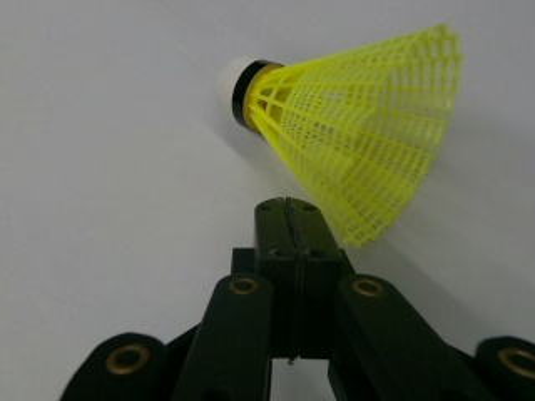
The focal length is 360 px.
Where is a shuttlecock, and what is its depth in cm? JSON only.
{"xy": [353, 126], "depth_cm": 8.5}
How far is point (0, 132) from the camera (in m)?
0.171
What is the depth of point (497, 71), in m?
0.138
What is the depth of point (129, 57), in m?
0.174
